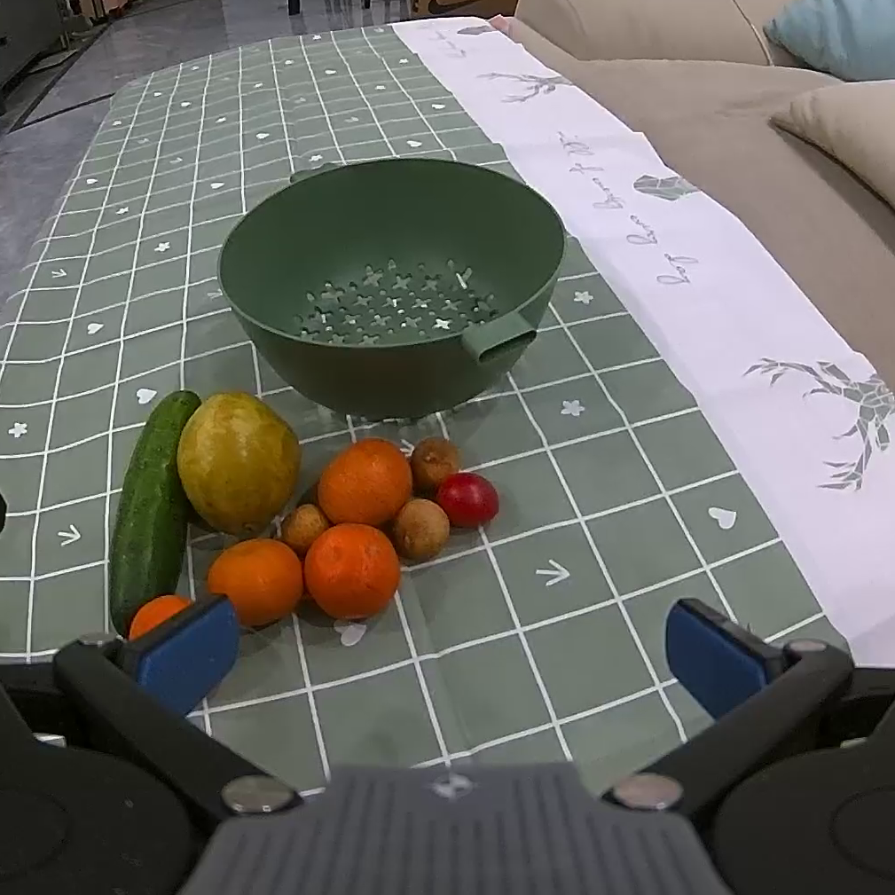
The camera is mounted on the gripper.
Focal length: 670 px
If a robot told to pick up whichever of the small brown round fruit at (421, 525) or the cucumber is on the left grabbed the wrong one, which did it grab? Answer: The small brown round fruit.
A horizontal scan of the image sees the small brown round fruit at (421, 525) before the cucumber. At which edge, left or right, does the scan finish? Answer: Left.
